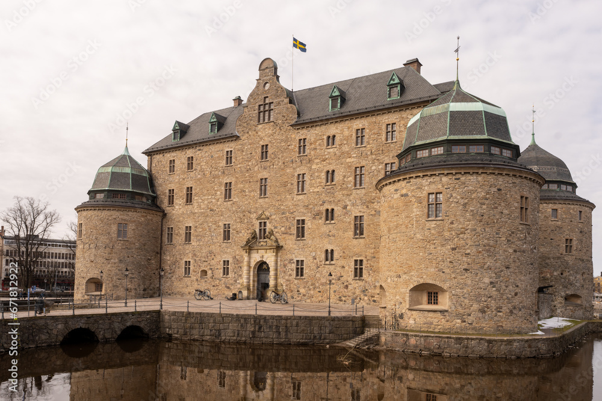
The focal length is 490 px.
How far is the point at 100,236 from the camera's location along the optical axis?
1442 inches

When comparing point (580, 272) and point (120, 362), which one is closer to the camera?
point (120, 362)

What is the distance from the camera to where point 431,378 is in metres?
17.3

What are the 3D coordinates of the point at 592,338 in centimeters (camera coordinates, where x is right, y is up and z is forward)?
(1775, -841, 2978)

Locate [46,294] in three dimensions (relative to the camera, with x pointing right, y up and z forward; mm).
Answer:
(-24801, -9194, 47500)

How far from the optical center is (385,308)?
2391 cm

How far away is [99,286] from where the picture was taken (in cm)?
3712

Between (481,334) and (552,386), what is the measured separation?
15.1ft

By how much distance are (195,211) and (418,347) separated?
22097mm

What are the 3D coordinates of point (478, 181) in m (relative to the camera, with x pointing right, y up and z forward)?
(8.01, 0.84, 21.98)

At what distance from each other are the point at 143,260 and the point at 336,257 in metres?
16.1

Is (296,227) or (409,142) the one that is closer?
(409,142)

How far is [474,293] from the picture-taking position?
21359 mm

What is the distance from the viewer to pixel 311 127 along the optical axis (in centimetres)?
3300

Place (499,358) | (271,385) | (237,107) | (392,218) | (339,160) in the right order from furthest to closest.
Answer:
(237,107)
(339,160)
(392,218)
(499,358)
(271,385)

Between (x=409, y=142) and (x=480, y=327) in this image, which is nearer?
(x=480, y=327)

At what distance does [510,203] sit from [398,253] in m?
5.56

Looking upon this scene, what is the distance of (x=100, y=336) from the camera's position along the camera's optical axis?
24.7m

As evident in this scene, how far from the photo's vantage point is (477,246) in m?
21.6

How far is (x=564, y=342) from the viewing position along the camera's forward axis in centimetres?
2280

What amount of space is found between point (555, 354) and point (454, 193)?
8.23 metres

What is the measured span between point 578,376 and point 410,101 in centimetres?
1702

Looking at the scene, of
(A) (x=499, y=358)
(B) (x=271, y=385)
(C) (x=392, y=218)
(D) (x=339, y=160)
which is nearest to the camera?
(B) (x=271, y=385)
